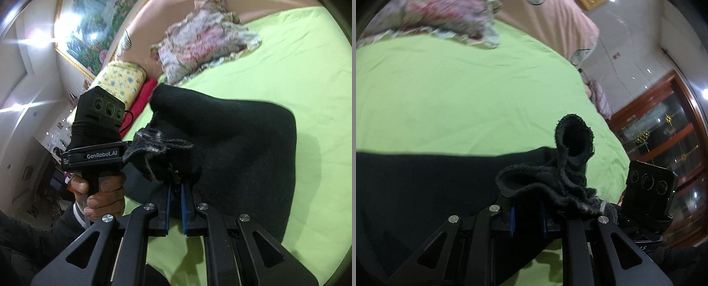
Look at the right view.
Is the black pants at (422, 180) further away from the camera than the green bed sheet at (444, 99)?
no

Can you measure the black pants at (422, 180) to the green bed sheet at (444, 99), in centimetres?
Roughly 10.9 centimetres.

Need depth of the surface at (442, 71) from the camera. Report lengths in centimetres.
Somewhere near 15.8 centimetres.

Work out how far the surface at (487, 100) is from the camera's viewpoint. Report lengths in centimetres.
About 19.7 centimetres from the camera.

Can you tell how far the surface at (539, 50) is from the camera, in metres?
It's 0.439 metres away.

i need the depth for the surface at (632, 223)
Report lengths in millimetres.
Approximately 118 millimetres.

